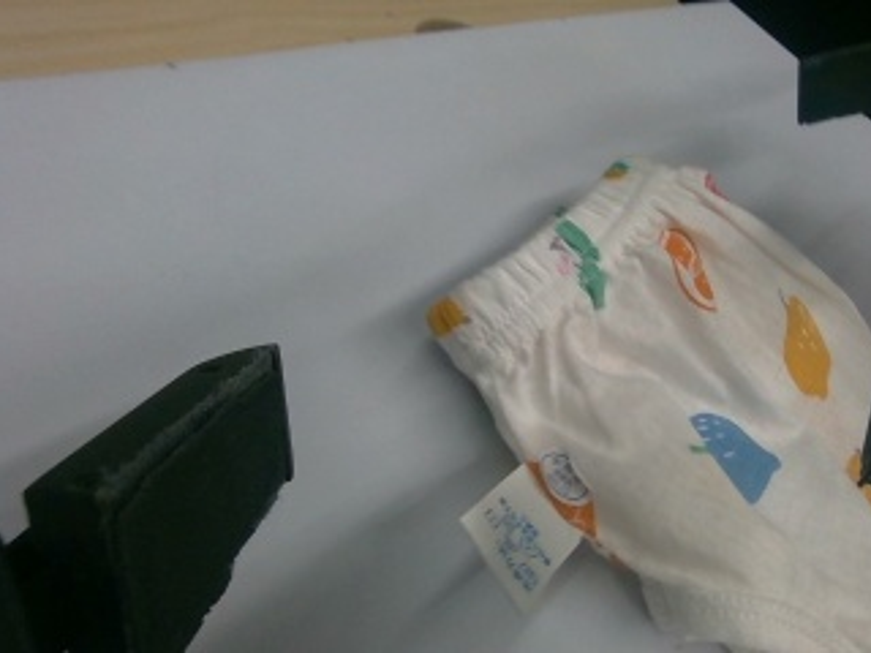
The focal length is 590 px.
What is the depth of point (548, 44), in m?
0.289
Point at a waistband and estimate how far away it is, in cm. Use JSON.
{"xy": [586, 251], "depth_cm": 15.6}
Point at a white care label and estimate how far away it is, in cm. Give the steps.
Location: (518, 534)
Edges: (488, 495), (553, 575)
Size in the image = sqrt((553 - 488)**2 + (575 - 495)**2) = 103 px
Real size ~ 2.2 cm
Distance from the camera = focal length * real size / size in the image = 590 * 2.2 / 103 = 12.6 cm
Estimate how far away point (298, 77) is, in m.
0.207
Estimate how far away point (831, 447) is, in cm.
18.6
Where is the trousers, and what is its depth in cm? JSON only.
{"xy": [709, 409], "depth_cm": 16.1}
